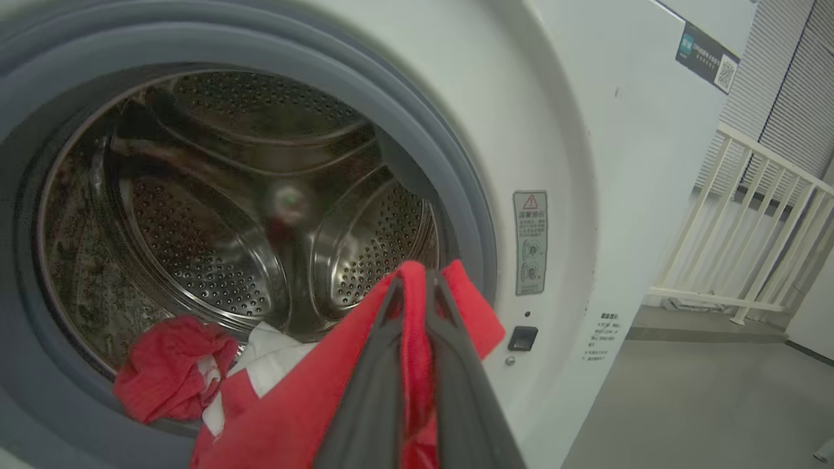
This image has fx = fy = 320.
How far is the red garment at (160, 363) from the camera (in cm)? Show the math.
Actual span ≈ 8.5 cm
Endpoints: (131, 348), (216, 393)
Span in pixels = √((216 − 131)² + (393 − 348)²) = 96 px
Depth = focal length × actual span ÷ span in pixels = 320 × 8.5 ÷ 96 = 28.3 cm
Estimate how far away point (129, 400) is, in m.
0.250
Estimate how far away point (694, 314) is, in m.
1.537
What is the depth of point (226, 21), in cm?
13.9
